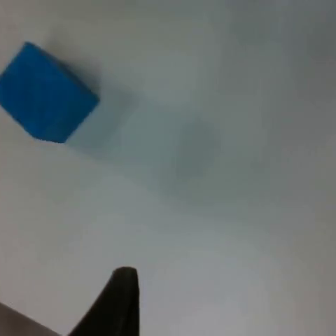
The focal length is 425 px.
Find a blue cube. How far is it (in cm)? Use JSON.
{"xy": [43, 93], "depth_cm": 29.8}
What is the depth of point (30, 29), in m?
0.353
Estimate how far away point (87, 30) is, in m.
0.344
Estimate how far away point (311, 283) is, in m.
0.312
